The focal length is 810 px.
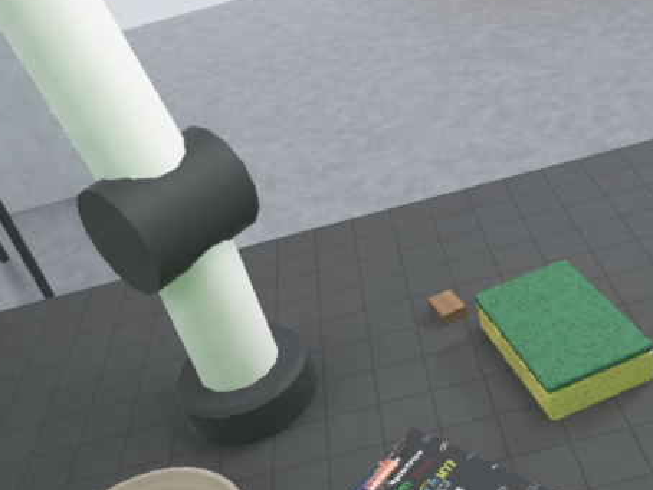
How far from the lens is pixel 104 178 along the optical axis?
47.9 centimetres

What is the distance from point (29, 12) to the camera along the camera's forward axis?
1.455ft

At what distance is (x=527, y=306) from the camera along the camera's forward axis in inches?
21.32

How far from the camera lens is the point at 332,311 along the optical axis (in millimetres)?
654

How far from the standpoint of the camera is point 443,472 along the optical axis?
18.03 inches

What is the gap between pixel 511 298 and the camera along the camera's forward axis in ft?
1.82

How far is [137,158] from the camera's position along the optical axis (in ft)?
1.54

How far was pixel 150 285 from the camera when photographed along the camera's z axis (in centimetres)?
48.9

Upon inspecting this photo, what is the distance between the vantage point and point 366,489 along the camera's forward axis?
1.523ft

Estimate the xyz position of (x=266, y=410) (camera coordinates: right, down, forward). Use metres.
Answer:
(-0.039, 0.109, 0.536)

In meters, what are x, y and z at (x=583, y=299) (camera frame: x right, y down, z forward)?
(0.173, 0.037, 0.531)
